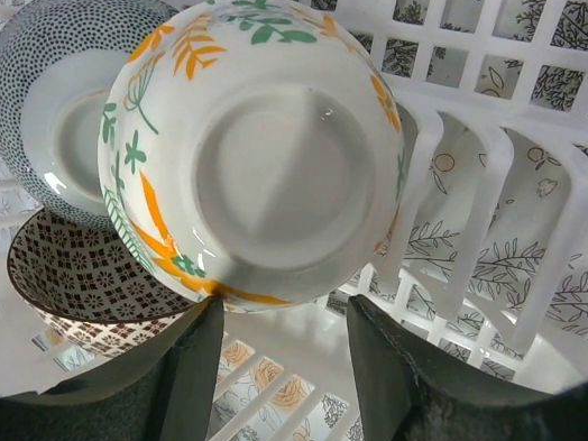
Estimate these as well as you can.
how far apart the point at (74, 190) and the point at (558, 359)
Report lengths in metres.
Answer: 0.215
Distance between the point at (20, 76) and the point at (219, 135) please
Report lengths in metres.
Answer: 0.106
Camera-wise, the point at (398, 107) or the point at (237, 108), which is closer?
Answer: point at (237, 108)
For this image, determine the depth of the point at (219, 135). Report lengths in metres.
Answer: 0.118
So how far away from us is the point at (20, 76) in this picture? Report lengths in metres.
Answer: 0.170
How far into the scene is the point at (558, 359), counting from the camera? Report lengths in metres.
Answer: 0.184
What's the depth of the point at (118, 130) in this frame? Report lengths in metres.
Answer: 0.141
